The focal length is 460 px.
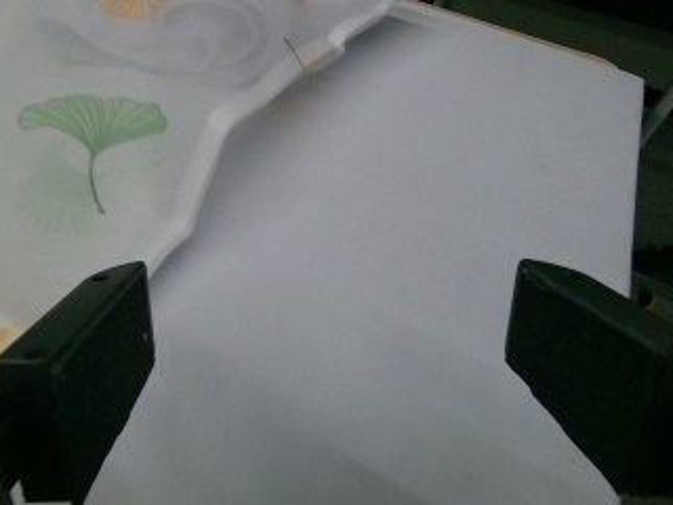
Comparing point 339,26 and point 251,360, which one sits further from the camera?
point 339,26

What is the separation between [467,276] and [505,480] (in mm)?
79

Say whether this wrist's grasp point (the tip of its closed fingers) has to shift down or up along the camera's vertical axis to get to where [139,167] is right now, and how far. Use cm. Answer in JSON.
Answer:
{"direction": "up", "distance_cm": 4.2}

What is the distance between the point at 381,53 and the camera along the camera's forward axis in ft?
1.07

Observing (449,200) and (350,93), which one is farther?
(350,93)

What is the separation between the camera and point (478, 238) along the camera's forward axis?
0.21 m

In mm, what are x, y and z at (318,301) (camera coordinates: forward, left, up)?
(169, 7, -18)

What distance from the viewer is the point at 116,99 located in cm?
20.2

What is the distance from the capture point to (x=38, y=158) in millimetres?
178

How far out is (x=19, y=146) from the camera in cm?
18.1

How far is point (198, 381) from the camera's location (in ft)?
0.46

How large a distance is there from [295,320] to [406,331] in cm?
4.1

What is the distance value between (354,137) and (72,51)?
0.517ft

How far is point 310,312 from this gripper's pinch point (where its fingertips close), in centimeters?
5.5

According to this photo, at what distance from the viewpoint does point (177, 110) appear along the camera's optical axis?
0.21 m

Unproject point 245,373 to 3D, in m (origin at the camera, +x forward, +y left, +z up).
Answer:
(0.144, 0.029, -0.039)

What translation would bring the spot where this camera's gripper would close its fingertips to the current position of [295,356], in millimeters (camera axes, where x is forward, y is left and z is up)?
(40, 12, -28)

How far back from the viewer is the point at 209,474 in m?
0.12

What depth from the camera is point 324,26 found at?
0.873 feet

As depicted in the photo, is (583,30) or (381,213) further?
(583,30)

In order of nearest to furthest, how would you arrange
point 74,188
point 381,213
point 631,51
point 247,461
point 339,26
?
point 247,461 < point 74,188 < point 381,213 < point 339,26 < point 631,51

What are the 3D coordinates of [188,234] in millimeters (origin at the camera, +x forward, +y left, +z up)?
(166, 56, 7)

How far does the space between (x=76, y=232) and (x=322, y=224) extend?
0.319 ft

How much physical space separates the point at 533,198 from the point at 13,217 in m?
0.23

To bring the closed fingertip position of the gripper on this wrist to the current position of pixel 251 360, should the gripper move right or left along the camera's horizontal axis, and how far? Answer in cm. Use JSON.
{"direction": "left", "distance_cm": 2.6}

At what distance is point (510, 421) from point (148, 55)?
0.23m

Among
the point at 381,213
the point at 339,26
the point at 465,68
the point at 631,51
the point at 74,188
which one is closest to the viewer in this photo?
the point at 74,188
